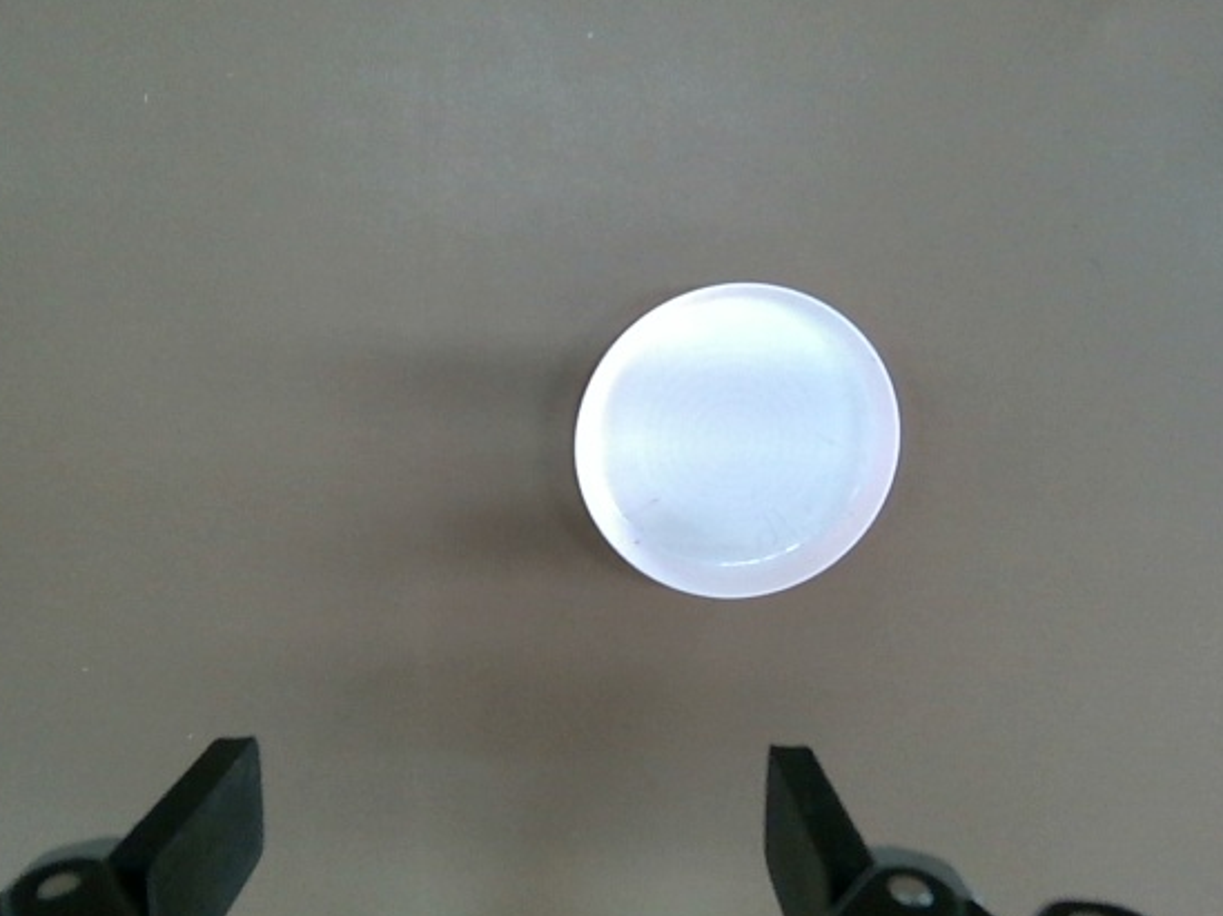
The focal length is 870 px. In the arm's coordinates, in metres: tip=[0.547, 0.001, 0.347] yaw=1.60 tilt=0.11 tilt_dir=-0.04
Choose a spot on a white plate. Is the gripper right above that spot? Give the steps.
White plate: pixel (740, 435)
Going straight down, the gripper lands at: (557, 419)
Error right in the picture: about 0.107 m
Error up in the picture: about -0.010 m
Picture right, in the arm's axes = (cos(yaw), sin(yaw)) = (cos(1.60), sin(1.60)) = (-0.029, 1.000)
Picture up, in the arm's axes = (-sin(yaw), cos(yaw)) = (-1.000, -0.029)
Move = error right * picture right + error up * picture up = 0.107 * (-0.029, 1.000) + (-0.010) * (-1.000, -0.029) = (0.007, 0.107) m
Target = tip + move = (0.547, 0.001) + (0.007, 0.107) = (0.554, 0.108) m
Distance to move = sqrt(0.007^2 + 0.107^2) = 0.107 m
Lined up (within 0.02 m)? 0.107 >= 0.02, so no
